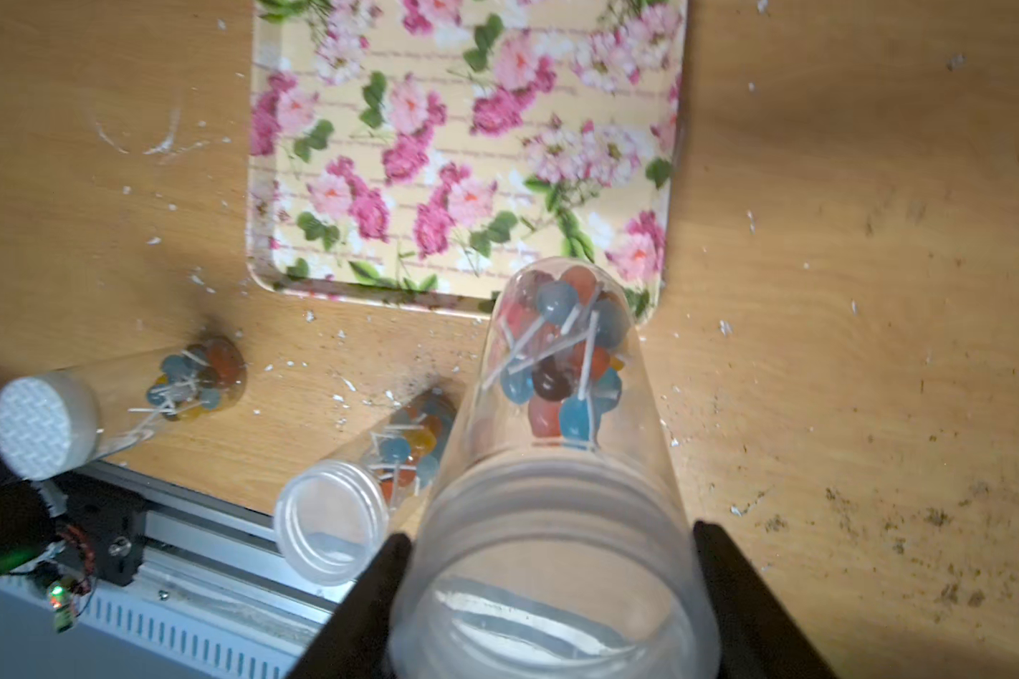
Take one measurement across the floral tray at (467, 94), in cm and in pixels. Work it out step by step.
Actual size: about 29.5 cm
Edges: (252, 124), (675, 138)
Apparent size = sqrt((675 - 252)^2 + (138 - 124)^2) = 423 px
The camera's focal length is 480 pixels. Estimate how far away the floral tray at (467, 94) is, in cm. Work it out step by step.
Depth = focal length * actual size / apparent size = 480 * 29.5 / 423 = 33.5 cm
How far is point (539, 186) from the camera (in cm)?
31.3
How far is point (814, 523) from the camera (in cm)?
29.5
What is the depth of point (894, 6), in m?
0.27
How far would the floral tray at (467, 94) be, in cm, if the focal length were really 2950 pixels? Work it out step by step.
Depth = focal length * actual size / apparent size = 2950 * 29.5 / 423 = 205.7 cm
